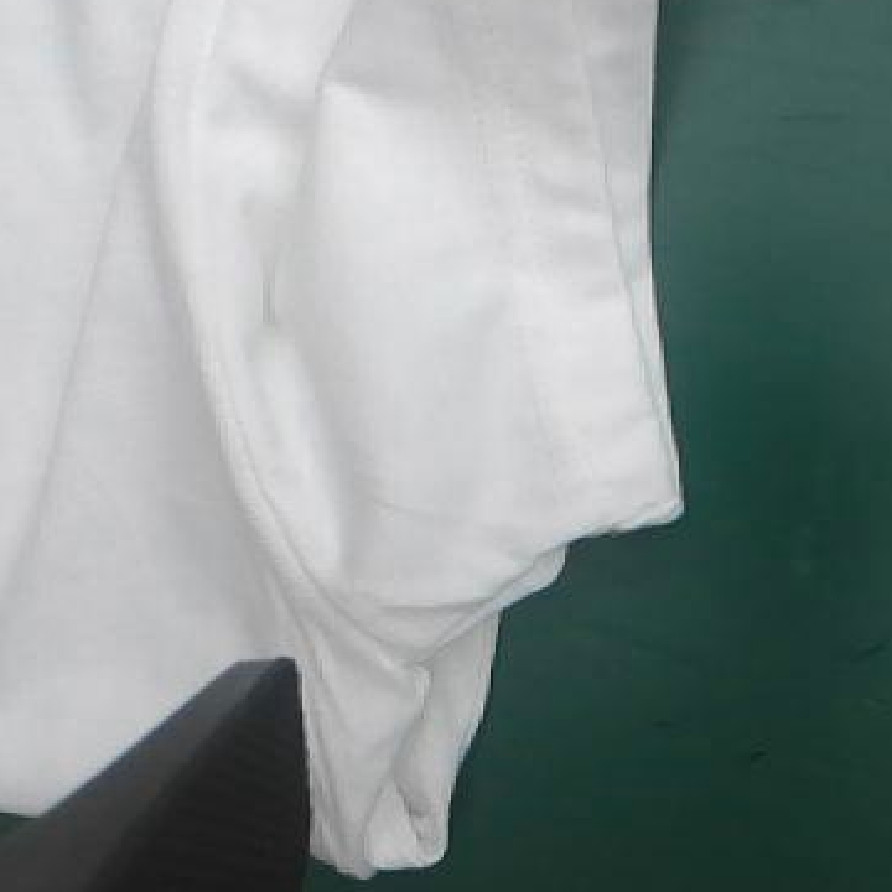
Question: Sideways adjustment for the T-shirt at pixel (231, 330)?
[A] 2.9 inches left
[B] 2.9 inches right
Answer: [A]

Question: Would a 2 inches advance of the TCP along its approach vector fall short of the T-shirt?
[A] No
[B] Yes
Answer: [B]

